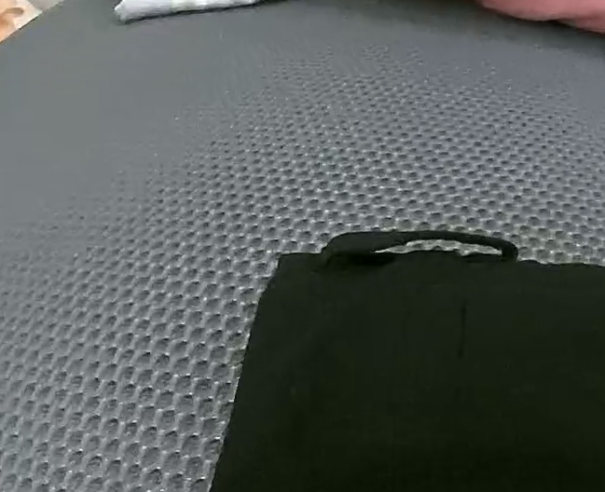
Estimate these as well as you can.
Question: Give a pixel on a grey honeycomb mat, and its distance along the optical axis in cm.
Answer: column 18, row 321, 16.5 centimeters

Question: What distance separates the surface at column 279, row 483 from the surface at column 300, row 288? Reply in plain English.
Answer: The distance of the surface at column 279, row 483 from the surface at column 300, row 288 is about 5.5 centimeters.

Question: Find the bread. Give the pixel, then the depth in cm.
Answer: I don't see any bread in this image.

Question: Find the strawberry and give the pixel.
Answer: I can't find the strawberry in this picture.

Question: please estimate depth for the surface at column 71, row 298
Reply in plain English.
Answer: Seen from the camera, the surface at column 71, row 298 lies at a depth of 17.1 centimeters.

